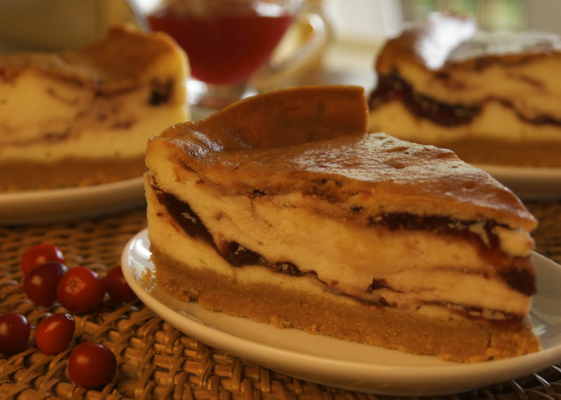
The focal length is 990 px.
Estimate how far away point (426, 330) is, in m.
0.29
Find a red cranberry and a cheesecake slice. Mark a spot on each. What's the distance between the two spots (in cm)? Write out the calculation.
Red cranberry: at (92, 364), depth ~ 28.8 cm
Cheesecake slice: at (338, 229), depth ~ 29.7 cm
Offset in the image plane ~ 8.2 cm
Depth offset = 29.7 - 28.8 = 0.9 cm
Straight-line distance = sqrt(offset in the image plane**2 + depth offset**2) = sqrt(8.2**2 + 0.9**2) = 8.2 cm
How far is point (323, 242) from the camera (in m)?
0.30
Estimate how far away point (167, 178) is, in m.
0.32
